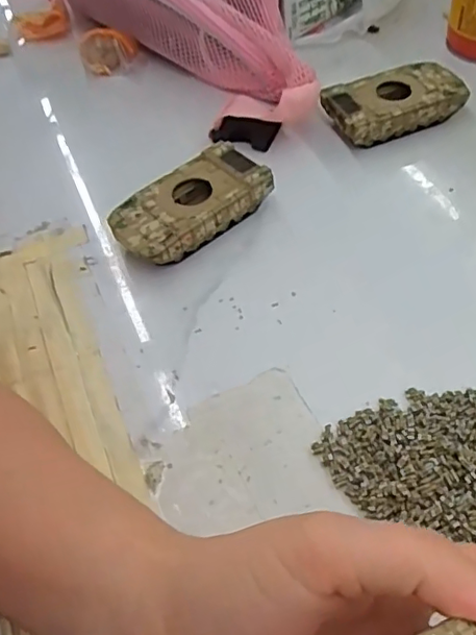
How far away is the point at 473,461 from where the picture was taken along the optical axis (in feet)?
0.865

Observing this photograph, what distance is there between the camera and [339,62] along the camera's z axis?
0.516 metres

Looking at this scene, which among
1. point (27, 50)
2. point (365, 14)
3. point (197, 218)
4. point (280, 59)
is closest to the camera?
point (197, 218)

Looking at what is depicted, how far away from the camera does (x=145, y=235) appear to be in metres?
0.357

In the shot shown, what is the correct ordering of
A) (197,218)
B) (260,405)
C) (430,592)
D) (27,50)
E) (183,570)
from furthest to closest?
(27,50)
(197,218)
(260,405)
(183,570)
(430,592)

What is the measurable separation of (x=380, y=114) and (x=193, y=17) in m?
0.152

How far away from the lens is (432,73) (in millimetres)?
423

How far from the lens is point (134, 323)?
345mm

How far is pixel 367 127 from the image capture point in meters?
0.399

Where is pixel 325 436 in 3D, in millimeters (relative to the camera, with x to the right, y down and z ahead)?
(42, 57, 285)

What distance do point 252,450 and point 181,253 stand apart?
0.130m

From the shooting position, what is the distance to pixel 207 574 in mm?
171

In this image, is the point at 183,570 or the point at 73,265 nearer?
the point at 183,570

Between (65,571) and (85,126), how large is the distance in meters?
0.410

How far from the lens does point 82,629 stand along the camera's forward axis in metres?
0.191

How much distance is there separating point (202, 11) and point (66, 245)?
191 mm

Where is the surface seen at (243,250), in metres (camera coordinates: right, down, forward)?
(0.004, -0.041, 0.372)

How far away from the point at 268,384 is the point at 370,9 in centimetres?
33.8

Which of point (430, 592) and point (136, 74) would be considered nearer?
point (430, 592)

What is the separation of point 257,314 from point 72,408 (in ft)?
0.359

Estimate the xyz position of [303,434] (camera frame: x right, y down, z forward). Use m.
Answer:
(0.032, 0.056, 0.288)

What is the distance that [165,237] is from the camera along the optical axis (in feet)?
1.157

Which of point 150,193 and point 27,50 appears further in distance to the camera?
point 27,50
